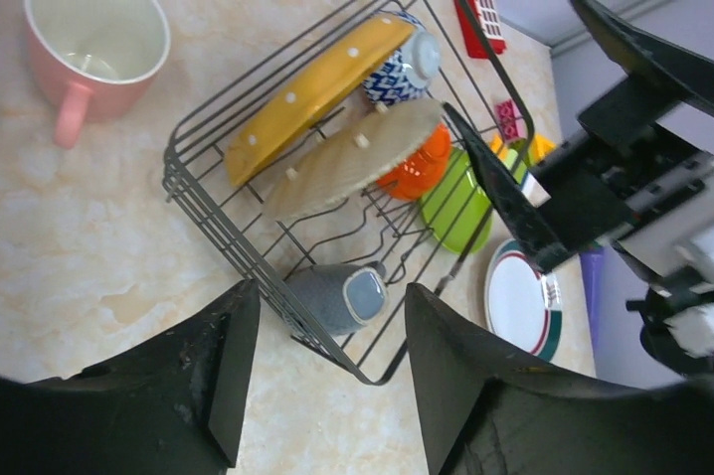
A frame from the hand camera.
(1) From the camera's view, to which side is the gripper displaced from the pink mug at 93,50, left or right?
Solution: right
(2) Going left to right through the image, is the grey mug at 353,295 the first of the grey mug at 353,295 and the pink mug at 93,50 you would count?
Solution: no
